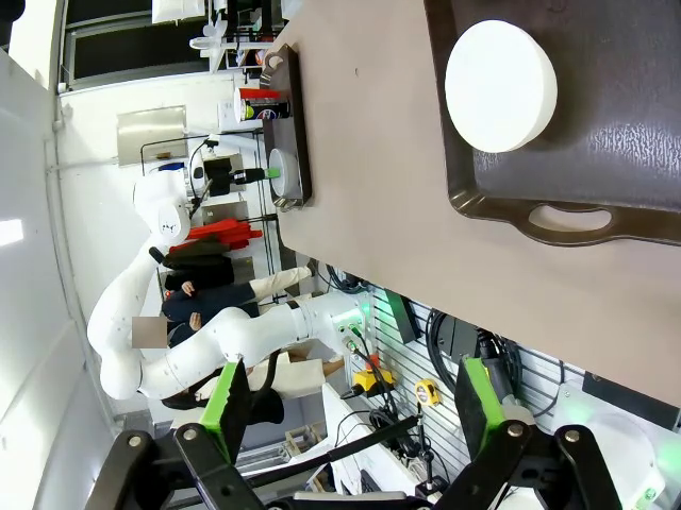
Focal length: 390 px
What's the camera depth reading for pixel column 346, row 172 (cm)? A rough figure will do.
67 cm.

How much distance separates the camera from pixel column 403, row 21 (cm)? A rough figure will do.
43 cm.

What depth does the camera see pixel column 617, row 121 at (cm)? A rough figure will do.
23 cm.

